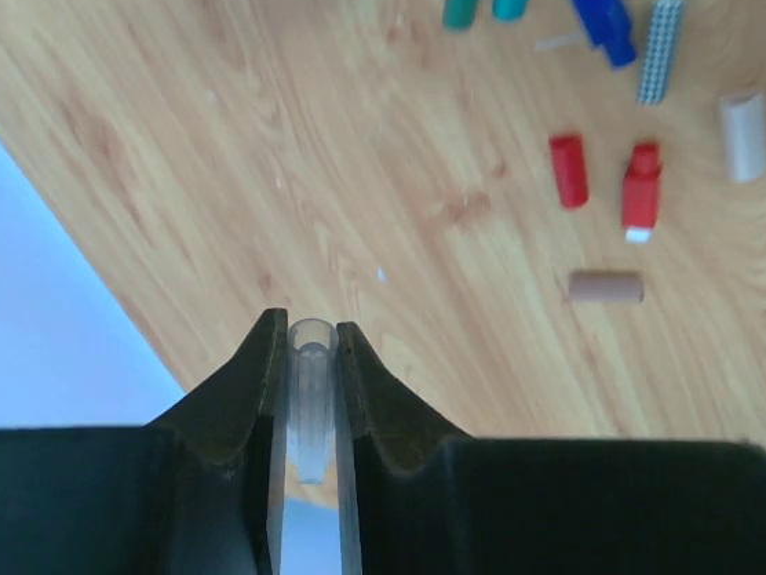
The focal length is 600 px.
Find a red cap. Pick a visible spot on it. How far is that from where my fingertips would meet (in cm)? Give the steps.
Where the fingertips would meet: pixel (312, 324), depth ≈ 14.9 cm
Red cap: pixel (565, 146), depth ≈ 24.1 cm
Forward = object depth − fingertip depth = 24.1 − 14.9 = 9.2 cm
Right of the fingertips ≈ 10.3 cm
Down from the fingertips ≈ -6.0 cm
Total distance = √(forward² + right² + down²) = √(9.2² + 10.3² + (-6.0)²) = 15.1 cm
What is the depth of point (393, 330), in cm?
38.6
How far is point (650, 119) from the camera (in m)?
0.223
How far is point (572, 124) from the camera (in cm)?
24.1
